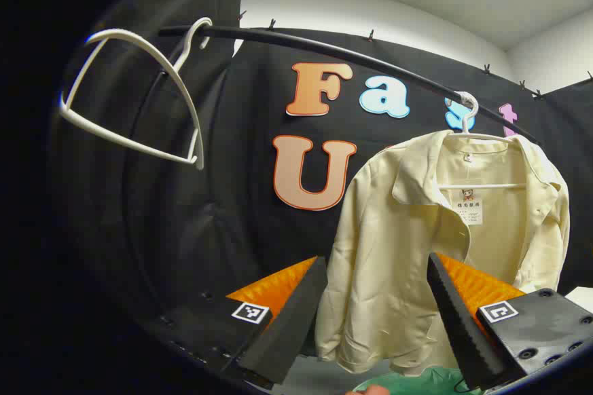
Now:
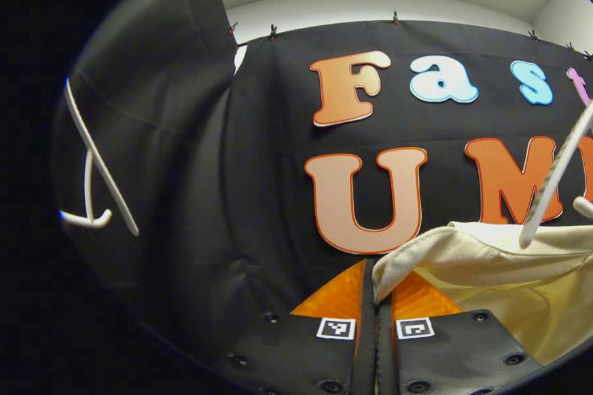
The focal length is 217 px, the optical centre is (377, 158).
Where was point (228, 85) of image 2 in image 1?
[227, 65]
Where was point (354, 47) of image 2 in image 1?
[329, 56]
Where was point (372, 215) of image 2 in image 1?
[312, 183]
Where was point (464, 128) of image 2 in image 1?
[391, 136]
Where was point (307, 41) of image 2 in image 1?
[297, 41]
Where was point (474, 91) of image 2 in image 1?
[406, 110]
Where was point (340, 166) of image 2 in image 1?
[297, 145]
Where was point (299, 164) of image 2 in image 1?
[269, 138]
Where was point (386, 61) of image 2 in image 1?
[349, 74]
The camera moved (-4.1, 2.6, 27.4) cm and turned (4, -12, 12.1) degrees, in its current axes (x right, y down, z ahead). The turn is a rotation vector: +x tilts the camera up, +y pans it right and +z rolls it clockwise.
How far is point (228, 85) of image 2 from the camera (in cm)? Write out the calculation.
Match in image 1: (227, 65)
Lens distortion: too large to triangulate
Depth ≈ 66.6 cm
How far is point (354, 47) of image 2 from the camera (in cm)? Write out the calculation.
Match in image 1: (329, 56)
Lens distortion: too large to triangulate
Depth ≈ 71.4 cm
